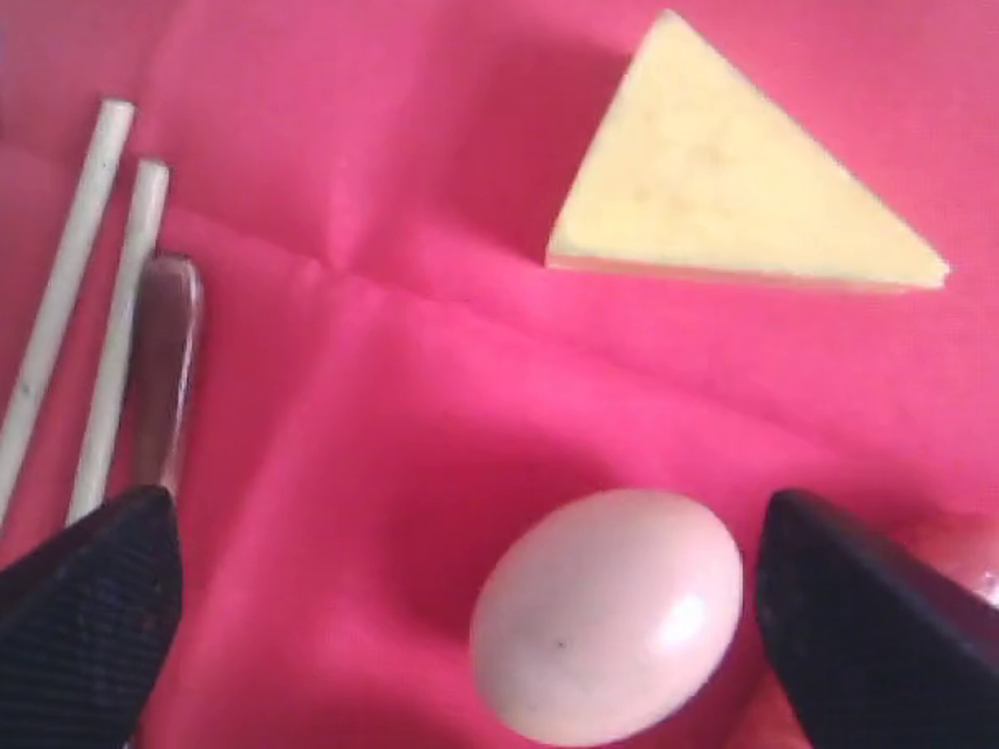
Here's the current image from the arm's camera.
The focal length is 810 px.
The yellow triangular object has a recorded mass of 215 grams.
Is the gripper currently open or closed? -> The gripper is open.
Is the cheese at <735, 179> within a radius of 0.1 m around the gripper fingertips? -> yep
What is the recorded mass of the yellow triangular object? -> 215 grams.
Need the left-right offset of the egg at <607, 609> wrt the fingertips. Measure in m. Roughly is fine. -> 0.02 m right
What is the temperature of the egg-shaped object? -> The temperature of the egg-shaped object cannot be determined from the photo.
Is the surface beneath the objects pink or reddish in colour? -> Yes, the surface beneath the objects is a vivid reddish pink.
